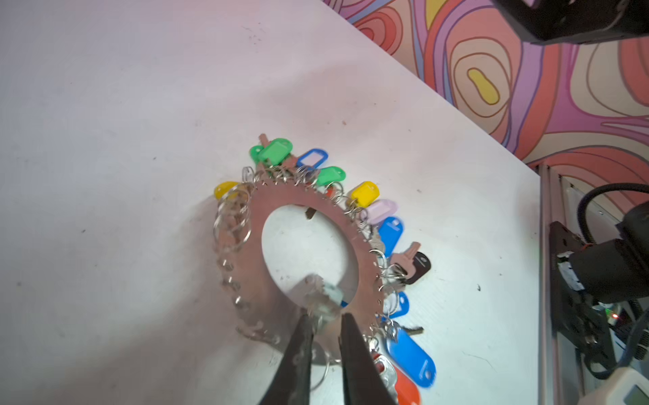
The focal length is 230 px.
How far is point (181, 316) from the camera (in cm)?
14.6
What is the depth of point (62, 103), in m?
0.194
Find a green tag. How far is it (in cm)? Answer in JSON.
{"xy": [278, 149], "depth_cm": 24.5}
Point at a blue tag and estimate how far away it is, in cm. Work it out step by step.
Pixel: (406, 353)
Edge pixels: (401, 369), (422, 349)
Span in pixels = √((422 − 401)² + (369 − 349)²) = 29 px
Real span ≈ 2.5 cm
Distance = focal length × real span ÷ span in pixels = 230 × 2.5 ÷ 29 = 19.8 cm
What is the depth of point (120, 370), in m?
0.125
